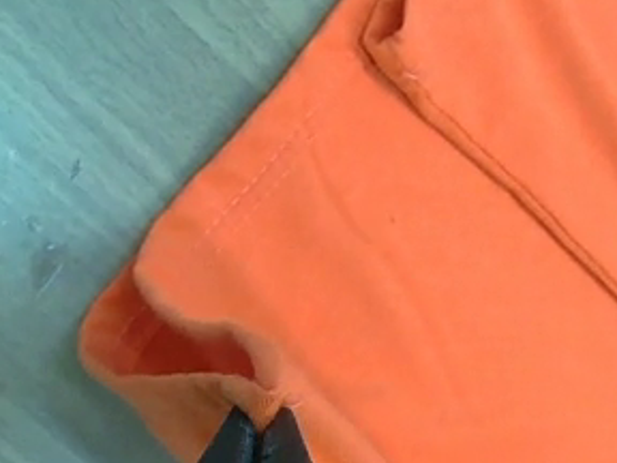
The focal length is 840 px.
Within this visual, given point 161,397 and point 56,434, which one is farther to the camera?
point 56,434

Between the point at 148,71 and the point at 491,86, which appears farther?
the point at 491,86

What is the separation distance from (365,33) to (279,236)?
6.2 cm

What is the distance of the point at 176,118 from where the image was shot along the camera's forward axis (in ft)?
0.729

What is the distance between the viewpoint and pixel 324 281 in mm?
240

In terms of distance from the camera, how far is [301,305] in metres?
0.237

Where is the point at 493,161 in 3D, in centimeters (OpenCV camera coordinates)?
(5.7, -2.1, 26.2)

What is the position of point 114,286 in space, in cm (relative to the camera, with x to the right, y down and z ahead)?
(-4.9, 1.4, 21.3)

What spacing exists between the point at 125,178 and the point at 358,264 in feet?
0.235

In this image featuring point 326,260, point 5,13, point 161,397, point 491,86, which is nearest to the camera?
point 161,397

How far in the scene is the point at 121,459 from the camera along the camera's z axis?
214mm

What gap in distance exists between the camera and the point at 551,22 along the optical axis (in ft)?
0.900

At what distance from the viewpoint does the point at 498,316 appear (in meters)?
0.268

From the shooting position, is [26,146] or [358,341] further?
[358,341]

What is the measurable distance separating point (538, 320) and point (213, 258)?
11.6 cm

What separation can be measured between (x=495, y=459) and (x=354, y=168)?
106 millimetres

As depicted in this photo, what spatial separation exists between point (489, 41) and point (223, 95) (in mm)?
87

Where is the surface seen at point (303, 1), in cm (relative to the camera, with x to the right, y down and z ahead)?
(-0.2, -6.3, 23.9)

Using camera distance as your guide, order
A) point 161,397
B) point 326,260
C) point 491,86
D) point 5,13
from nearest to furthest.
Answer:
1. point 161,397
2. point 5,13
3. point 326,260
4. point 491,86

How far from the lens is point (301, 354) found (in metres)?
0.236

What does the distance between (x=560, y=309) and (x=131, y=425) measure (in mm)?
147

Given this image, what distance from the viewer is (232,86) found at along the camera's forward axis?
0.230 metres

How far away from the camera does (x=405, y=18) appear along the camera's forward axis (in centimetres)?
23.6
